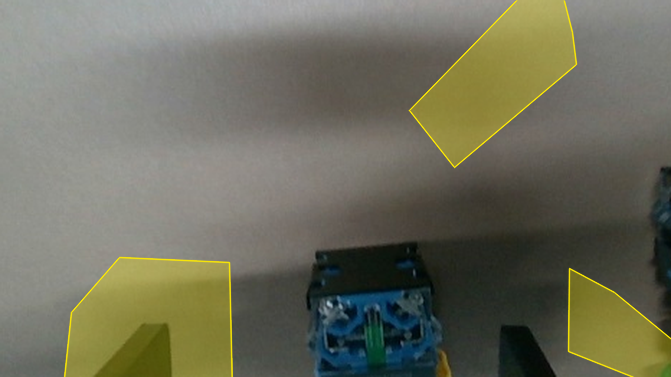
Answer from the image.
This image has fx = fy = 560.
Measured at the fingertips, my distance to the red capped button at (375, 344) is 1.3 cm.
